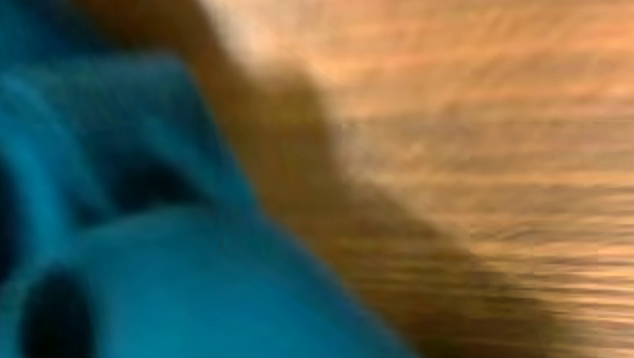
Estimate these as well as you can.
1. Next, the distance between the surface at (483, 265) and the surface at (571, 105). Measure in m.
0.030 m.
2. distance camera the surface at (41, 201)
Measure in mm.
109 mm.
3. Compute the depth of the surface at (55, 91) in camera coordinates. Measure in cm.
11.0 cm.
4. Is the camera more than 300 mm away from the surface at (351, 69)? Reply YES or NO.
NO.
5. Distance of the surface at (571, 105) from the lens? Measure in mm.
102 mm.
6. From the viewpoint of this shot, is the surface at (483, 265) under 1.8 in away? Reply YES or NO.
NO.
